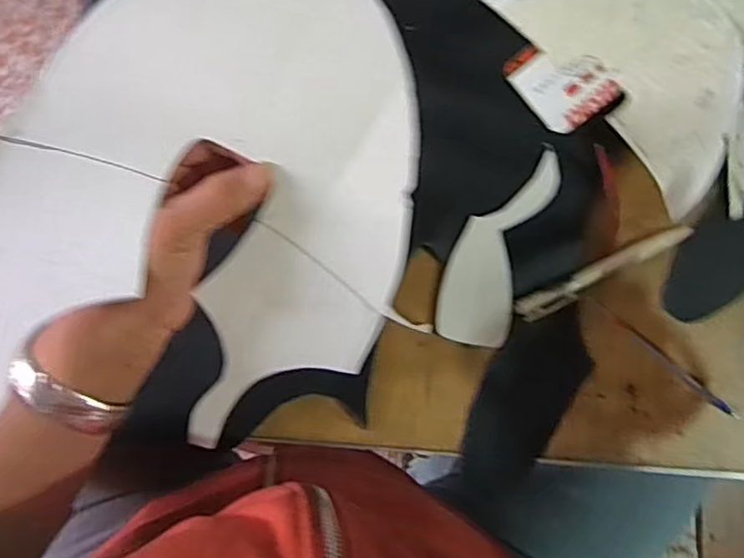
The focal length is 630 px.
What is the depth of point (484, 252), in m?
0.414
